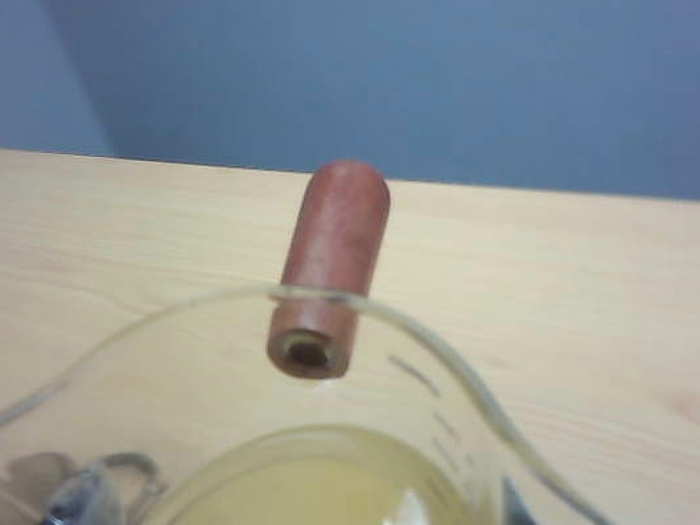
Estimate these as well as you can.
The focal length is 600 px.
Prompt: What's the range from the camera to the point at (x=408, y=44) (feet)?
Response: 5.3 ft.

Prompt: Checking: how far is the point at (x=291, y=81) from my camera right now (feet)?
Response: 6.1 ft.

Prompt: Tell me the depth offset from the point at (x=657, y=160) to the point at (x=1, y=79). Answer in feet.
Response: 2.2 ft.

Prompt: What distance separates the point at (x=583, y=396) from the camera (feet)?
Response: 1.0 ft.

